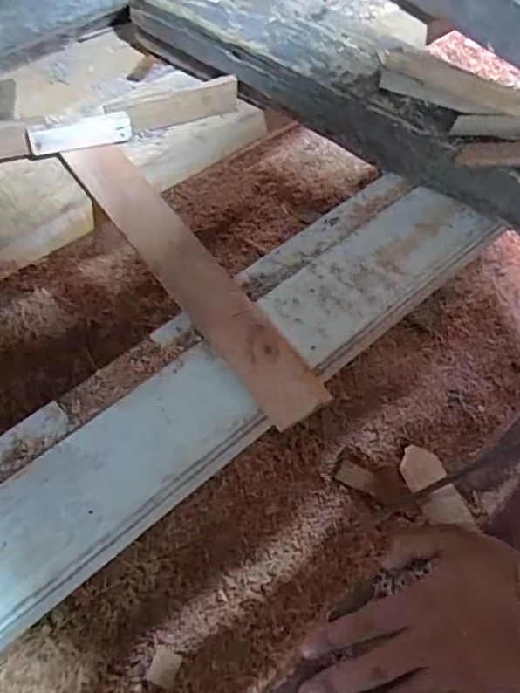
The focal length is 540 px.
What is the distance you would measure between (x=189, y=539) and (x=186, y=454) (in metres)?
0.384

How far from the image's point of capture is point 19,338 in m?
0.880

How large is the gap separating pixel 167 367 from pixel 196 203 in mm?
806

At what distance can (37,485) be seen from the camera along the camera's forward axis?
0.439m

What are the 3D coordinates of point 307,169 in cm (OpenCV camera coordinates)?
(10.1, -37.7, 114.3)

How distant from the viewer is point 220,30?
0.597 m

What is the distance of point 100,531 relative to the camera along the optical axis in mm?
425

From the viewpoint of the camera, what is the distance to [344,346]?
517mm

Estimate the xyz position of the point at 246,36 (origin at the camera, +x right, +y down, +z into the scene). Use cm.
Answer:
(-1.5, -34.1, 58.9)

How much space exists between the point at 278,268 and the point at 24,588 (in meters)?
0.360

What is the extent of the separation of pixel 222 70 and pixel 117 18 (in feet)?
0.666

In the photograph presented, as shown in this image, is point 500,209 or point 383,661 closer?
point 383,661

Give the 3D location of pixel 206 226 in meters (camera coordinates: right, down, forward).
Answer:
(-0.110, -0.246, 1.099)

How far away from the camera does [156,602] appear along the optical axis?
0.769 metres

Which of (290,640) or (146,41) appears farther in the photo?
(290,640)

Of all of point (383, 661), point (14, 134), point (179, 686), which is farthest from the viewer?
point (179, 686)

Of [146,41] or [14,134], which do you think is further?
[146,41]

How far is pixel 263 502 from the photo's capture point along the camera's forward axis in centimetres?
80.5

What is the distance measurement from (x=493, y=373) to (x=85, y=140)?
0.805 meters

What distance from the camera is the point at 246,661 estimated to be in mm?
764

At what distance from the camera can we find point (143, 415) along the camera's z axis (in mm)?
470

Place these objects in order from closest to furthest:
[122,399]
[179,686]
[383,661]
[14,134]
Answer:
[383,661] < [122,399] < [14,134] < [179,686]

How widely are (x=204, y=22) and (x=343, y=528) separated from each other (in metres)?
0.725
